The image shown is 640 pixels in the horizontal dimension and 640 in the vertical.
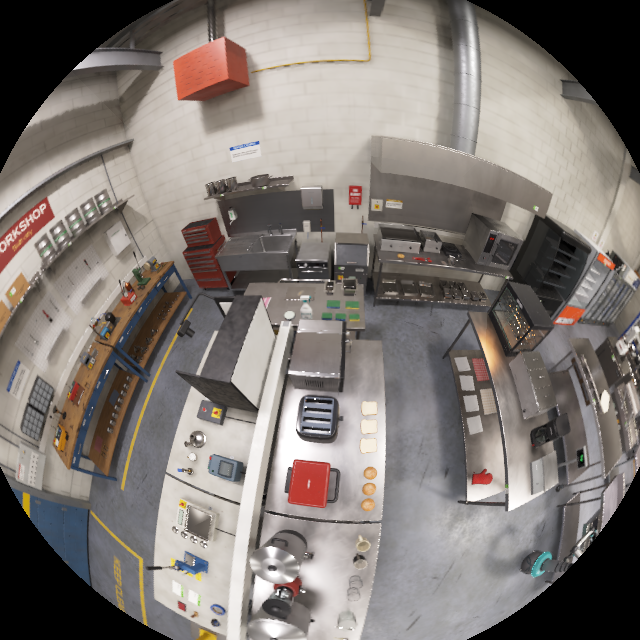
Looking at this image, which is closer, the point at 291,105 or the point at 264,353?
the point at 264,353

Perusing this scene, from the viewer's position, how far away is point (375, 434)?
1.252 m

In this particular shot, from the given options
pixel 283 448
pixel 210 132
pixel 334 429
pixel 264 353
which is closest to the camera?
pixel 334 429

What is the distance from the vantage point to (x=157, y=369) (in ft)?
8.629

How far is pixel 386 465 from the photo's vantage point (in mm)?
1776

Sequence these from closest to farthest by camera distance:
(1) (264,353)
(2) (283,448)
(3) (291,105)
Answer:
(2) (283,448)
(1) (264,353)
(3) (291,105)

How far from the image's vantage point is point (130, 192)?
2.177m

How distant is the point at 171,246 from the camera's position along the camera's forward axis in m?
3.448

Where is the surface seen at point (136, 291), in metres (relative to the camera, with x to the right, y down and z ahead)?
(-3.023, -0.470, 2.552)

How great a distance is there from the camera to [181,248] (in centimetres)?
348.8

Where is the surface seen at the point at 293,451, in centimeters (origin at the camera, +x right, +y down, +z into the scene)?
(-17.5, 86.8, 120.8)

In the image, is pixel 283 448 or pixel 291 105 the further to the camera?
pixel 291 105

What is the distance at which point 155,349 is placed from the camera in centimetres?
288.7

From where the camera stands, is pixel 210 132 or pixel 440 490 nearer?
pixel 440 490

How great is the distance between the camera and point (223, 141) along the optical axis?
2005 mm

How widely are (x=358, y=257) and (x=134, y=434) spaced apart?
4180 mm

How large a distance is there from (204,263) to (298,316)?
234.8 cm

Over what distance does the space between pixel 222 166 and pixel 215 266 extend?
1.663 metres

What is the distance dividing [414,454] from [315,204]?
3351 millimetres

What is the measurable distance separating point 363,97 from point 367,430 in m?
3.430

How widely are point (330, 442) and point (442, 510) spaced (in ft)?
5.691

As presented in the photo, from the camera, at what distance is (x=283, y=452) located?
120.4 cm

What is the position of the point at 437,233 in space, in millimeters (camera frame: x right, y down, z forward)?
(1841, -1355, 2782)
